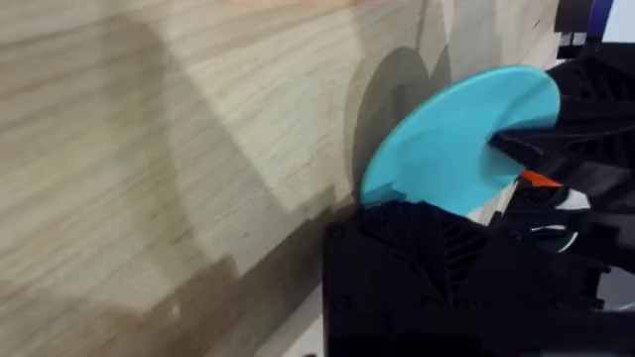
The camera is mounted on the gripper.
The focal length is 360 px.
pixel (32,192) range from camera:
7.2 cm.
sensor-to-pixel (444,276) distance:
13.6 cm.
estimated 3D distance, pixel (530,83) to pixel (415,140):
5.6 cm.
